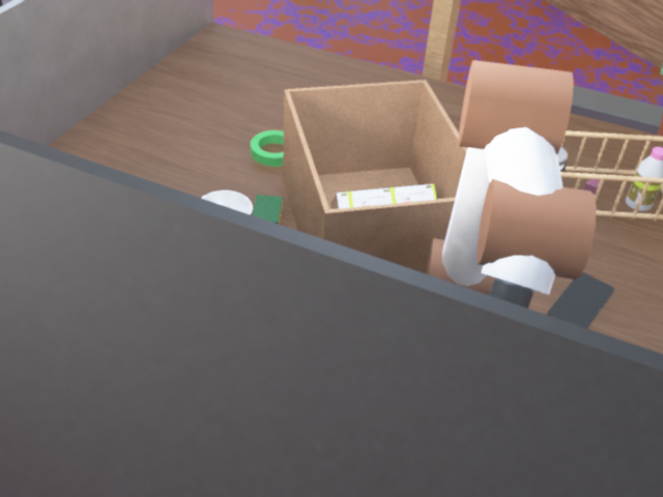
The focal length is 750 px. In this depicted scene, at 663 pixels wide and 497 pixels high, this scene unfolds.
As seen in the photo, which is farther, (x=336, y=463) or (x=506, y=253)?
(x=336, y=463)

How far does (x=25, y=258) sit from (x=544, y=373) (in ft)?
2.175

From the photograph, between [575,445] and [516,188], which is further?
[516,188]

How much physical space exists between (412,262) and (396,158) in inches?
15.95

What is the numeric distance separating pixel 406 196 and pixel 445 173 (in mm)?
91

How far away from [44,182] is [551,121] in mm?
590

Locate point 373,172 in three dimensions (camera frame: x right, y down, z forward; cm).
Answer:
(9.4, -17.1, 169.0)

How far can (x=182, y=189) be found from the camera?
5.278 ft

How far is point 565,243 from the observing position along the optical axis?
85.7 centimetres

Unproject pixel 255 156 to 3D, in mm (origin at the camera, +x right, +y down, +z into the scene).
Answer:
(-173, -208, 1696)

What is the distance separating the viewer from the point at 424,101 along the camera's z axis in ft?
5.162

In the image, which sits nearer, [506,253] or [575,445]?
[575,445]

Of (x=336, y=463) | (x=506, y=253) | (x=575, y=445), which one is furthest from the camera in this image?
(x=336, y=463)

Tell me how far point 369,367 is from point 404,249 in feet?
1.764

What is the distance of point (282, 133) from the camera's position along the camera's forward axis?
5.744ft

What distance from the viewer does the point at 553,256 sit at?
866mm

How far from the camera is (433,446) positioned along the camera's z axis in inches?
33.31

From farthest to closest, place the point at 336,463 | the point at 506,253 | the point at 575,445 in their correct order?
the point at 336,463 > the point at 506,253 > the point at 575,445

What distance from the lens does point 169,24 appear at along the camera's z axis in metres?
2.011

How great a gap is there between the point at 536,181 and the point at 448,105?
1.097m

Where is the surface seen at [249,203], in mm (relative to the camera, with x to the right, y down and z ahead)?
(-170, -93, 1547)

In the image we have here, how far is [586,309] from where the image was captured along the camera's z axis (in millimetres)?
1399

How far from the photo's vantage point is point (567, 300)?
141.2 cm
